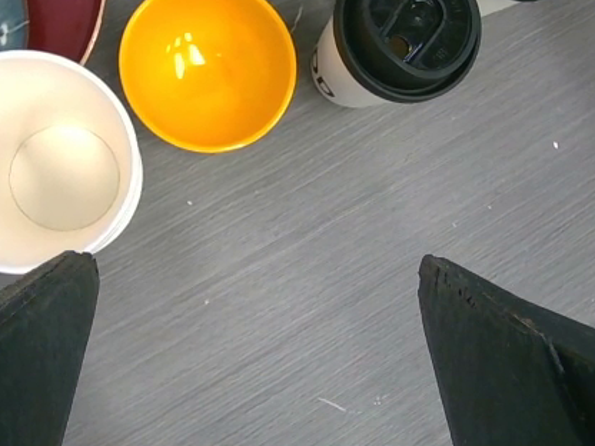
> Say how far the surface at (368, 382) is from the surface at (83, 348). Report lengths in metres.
Around 0.336m
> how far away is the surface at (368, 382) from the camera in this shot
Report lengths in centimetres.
Around 44.4cm
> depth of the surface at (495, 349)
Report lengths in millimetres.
Around 104mm
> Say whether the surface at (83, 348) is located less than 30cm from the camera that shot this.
Yes
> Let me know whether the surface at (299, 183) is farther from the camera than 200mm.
Yes
